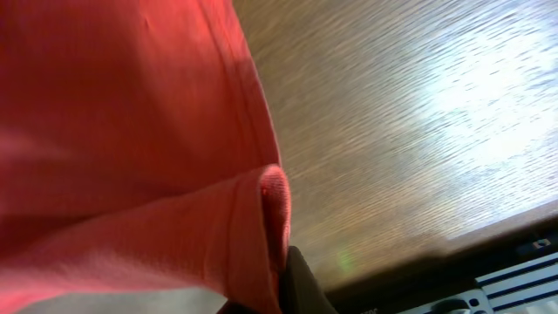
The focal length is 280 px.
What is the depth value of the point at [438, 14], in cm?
13.9cm
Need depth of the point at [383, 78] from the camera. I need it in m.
0.156m
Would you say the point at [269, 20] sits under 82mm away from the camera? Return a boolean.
false
